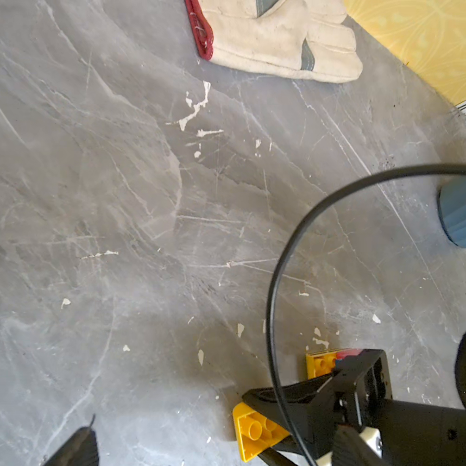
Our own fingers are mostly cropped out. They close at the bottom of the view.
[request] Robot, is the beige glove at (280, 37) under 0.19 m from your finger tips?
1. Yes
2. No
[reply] 2
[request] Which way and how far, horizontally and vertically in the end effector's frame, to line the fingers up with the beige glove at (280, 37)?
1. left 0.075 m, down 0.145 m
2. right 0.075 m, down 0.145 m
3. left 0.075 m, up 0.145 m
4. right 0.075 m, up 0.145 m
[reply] 4
